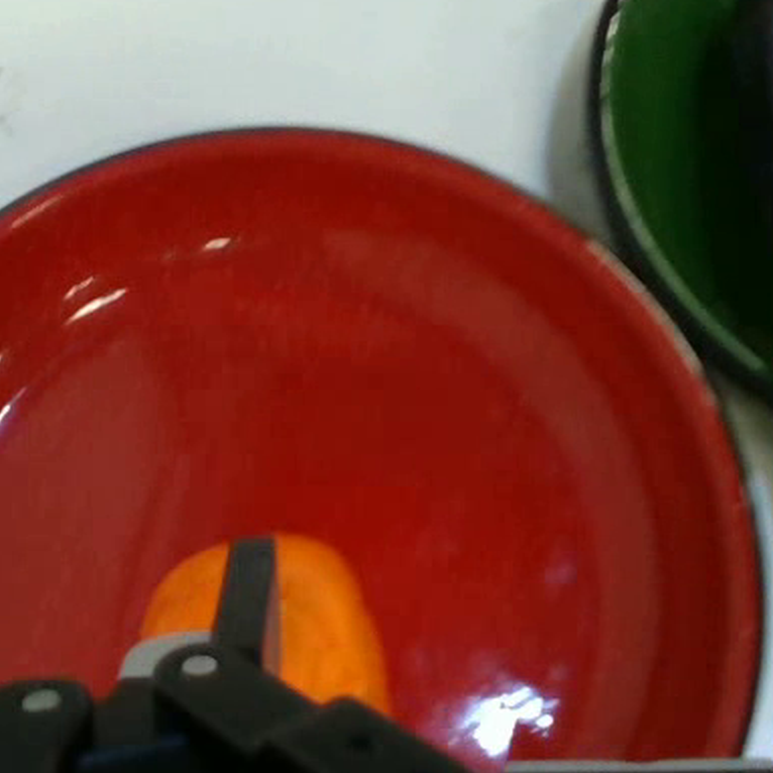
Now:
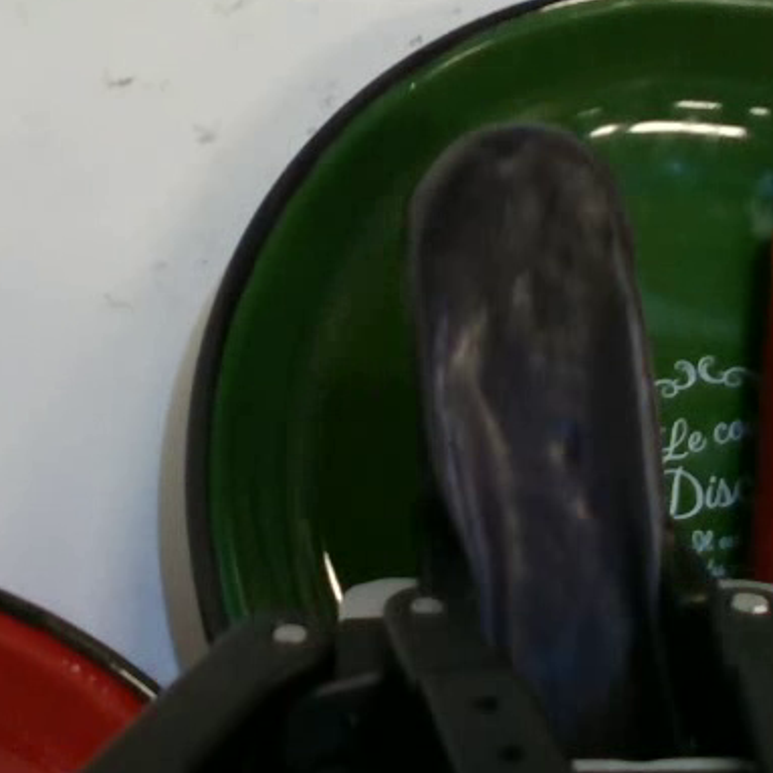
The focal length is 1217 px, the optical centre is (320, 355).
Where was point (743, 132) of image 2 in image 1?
out of view
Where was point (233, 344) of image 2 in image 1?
[617, 25]
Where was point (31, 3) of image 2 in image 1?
out of view
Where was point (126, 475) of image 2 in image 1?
[528, 133]
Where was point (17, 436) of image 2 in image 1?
[454, 108]
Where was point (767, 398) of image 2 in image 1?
out of view
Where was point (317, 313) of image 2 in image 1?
[668, 21]
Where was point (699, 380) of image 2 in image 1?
out of view
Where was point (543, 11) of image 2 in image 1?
out of view
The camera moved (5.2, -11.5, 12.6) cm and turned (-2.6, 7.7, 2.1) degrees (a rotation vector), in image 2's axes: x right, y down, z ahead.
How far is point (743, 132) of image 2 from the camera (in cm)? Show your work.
Match in image 1: out of view, so can't triangulate
Estimated depth ~ 28.9 cm
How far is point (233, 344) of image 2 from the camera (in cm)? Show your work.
Match in image 1: (617, 25)
Lens distortion: small
With the camera's turn undone = (617, 25) rotated by (2.6, -7.7, -2.1) degrees = (438, -35)
Shift in y = -35 - 344 = -379 px
Pixels from centre = -35 - 355 = -390 px
Depth = (focal length * move down - pixels from centre * move ahead) / shift = (1217 * (-11.5) - (-390) * 12.6) / (-379) = (-13995.5 - (-4914)) / (-379) = -9081.5 / (-379) = 24.0 cm
